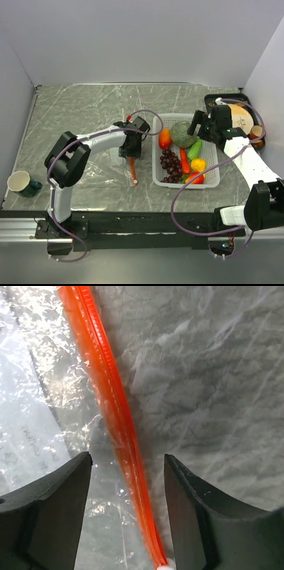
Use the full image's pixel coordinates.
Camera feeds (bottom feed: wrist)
By my estimate, the zipper seen at (113, 402) is 0.142 m from the camera.
In camera coordinates, the bag seen at (0, 390) has a depth of 0.139 m.
The camera depth at the spot at pixel (53, 356) is 0.131 m.
Of the two, the spot at pixel (144, 459) and the spot at pixel (217, 385), the farther is the spot at pixel (144, 459).
Seen from the camera, of the spot at pixel (148, 429) and the spot at pixel (276, 499) the further one is the spot at pixel (276, 499).
The spot at pixel (4, 431) appears at a camera distance of 0.152 m.
